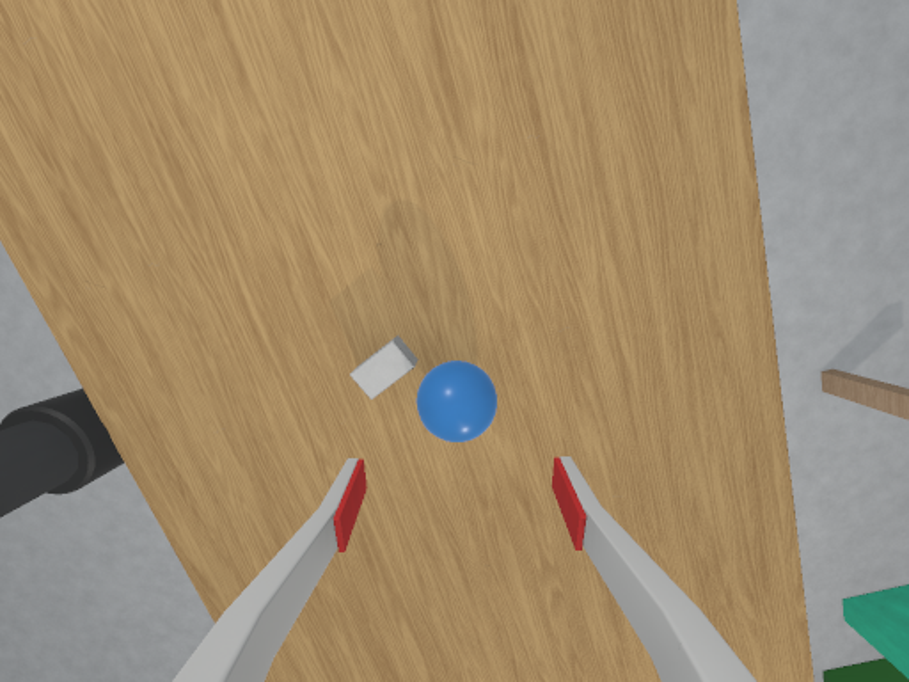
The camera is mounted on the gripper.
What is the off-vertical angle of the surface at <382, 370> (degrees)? 90
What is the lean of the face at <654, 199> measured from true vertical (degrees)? 90
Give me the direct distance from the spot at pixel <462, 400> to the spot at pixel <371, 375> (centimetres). 8.4
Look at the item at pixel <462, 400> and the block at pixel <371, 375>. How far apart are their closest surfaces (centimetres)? 1.2
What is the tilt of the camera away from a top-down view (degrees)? 12
